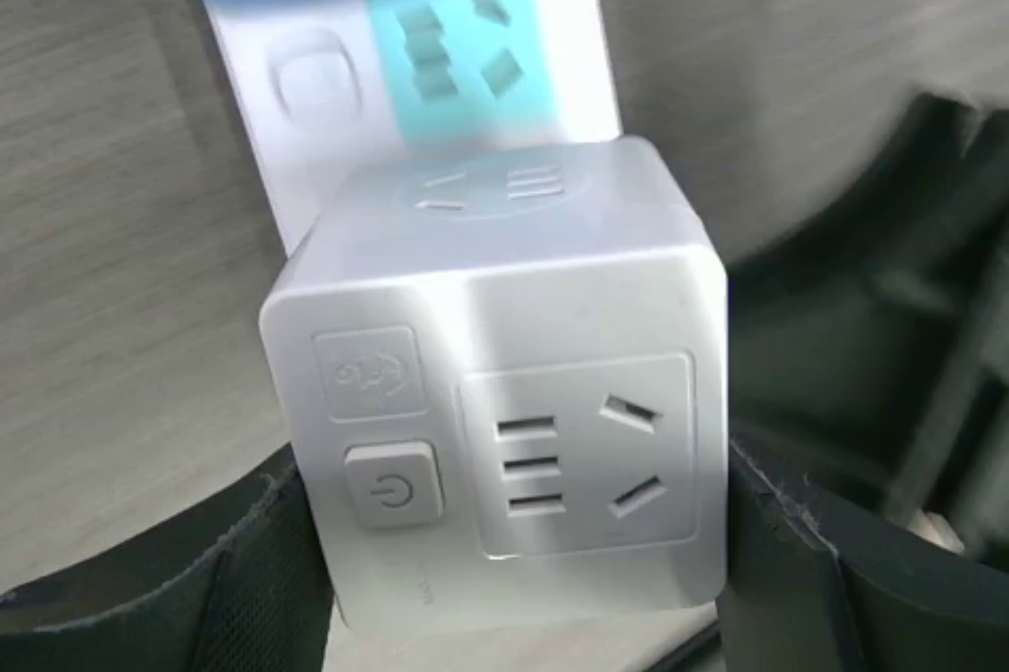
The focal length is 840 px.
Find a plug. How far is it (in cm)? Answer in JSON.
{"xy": [494, 330], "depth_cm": 10.5}
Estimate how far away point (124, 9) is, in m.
0.180
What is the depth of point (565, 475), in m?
0.114
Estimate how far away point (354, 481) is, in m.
0.110
